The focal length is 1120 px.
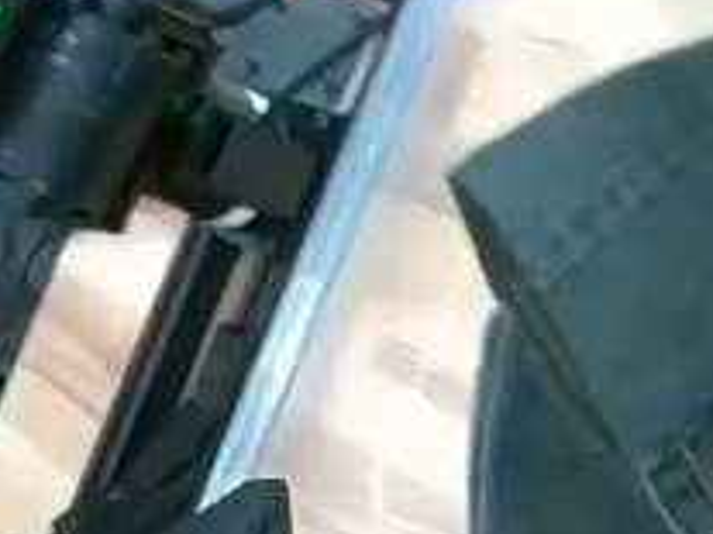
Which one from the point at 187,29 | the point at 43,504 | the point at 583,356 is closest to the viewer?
the point at 583,356

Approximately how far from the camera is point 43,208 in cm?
38.9

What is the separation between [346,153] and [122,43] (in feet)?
0.366

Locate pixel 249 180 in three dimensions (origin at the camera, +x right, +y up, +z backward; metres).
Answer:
(-0.040, 0.033, -0.453)

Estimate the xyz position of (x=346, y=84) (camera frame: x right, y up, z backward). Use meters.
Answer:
(-0.003, 0.074, -0.473)

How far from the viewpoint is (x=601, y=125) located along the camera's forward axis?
0.829 ft

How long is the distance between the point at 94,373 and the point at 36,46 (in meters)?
0.231

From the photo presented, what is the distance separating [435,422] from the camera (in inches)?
16.61

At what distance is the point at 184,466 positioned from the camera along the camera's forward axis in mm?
477

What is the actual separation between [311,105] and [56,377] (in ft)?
0.715

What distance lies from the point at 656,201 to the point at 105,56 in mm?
205

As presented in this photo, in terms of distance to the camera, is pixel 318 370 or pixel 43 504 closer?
pixel 318 370

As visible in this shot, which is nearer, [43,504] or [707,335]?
[707,335]

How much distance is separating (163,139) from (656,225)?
0.216 m

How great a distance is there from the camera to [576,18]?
0.432 m

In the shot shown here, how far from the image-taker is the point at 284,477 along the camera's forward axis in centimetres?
46.4

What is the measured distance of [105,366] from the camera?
569 millimetres

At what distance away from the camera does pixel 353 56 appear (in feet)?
1.553

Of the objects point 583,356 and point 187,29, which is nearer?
point 583,356

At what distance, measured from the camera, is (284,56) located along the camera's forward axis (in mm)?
485

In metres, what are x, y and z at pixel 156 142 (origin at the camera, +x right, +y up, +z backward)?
(-0.069, 0.043, -0.413)

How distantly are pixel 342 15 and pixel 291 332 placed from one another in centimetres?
13.3

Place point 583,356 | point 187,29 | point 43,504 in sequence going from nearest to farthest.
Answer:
point 583,356 < point 187,29 < point 43,504
